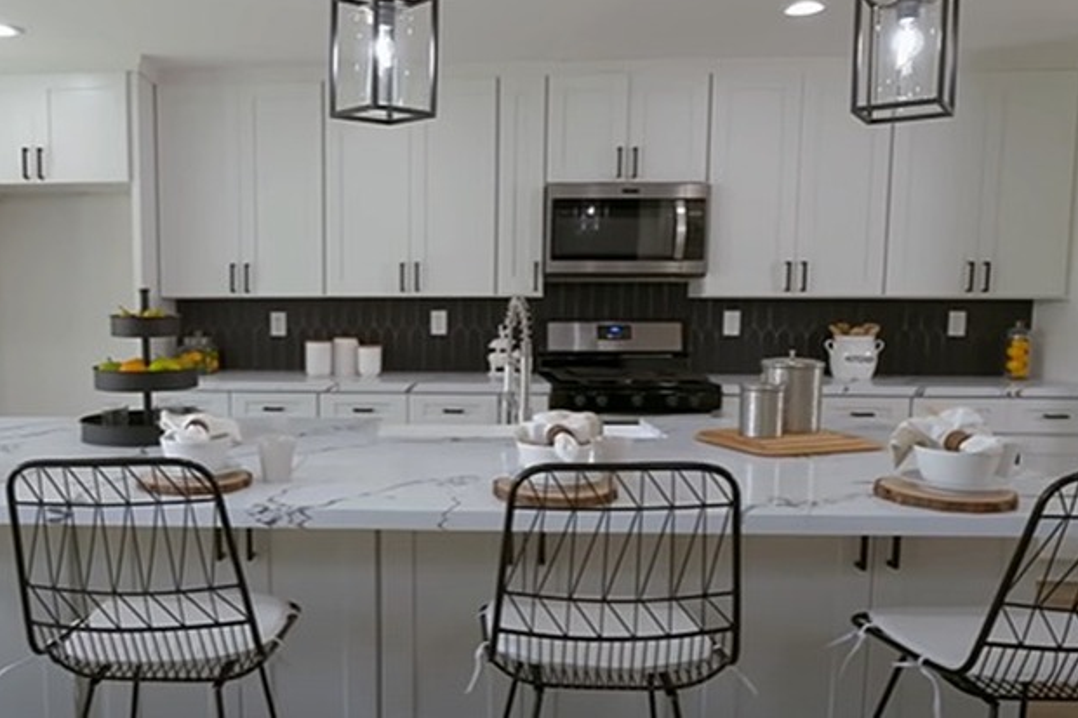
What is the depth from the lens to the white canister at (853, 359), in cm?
377.3
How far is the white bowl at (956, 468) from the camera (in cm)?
158.6
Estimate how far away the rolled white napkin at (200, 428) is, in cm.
171.1
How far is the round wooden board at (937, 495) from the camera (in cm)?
156.5
